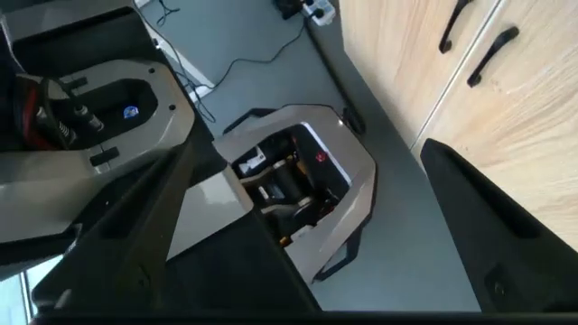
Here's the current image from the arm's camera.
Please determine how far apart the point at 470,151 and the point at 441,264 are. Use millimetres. 442 mm.
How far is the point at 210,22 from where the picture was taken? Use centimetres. 121.1 cm.
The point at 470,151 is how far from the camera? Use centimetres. 57.3 cm.
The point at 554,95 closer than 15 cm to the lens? Nope.
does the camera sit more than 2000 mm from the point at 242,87 Nope.
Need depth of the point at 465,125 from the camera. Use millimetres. 534 mm.
